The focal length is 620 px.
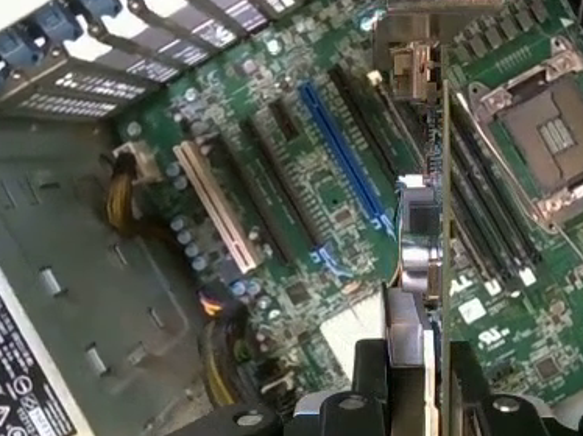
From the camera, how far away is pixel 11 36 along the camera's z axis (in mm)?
261

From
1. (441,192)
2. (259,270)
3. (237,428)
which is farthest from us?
(259,270)

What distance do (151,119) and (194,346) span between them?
0.140 meters

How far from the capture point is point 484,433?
0.325 feet

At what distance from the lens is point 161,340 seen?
1.087ft

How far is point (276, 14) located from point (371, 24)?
0.056 meters

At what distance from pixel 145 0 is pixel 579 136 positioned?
24.7 centimetres

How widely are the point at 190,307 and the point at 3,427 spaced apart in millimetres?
137

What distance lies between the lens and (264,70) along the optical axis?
373mm

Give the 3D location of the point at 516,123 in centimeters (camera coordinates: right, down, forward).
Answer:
(13.2, -5.5, 34.6)

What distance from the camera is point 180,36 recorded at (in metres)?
0.317

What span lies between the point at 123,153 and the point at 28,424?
0.149m

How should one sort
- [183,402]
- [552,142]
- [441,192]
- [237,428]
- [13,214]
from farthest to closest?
[552,142], [183,402], [13,214], [441,192], [237,428]

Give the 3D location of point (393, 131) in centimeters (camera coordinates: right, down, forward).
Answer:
(6.1, -5.2, 36.1)

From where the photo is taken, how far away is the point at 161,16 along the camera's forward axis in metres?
0.283

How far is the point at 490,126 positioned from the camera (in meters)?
0.350

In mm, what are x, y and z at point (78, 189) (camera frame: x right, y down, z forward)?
(-110, -16, 334)

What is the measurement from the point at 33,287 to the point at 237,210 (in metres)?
0.144

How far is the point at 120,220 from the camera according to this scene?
0.328 meters

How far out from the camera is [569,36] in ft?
1.106

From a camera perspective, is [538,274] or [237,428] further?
[538,274]

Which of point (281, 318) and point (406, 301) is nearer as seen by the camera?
point (406, 301)

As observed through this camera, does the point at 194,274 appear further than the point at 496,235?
Yes
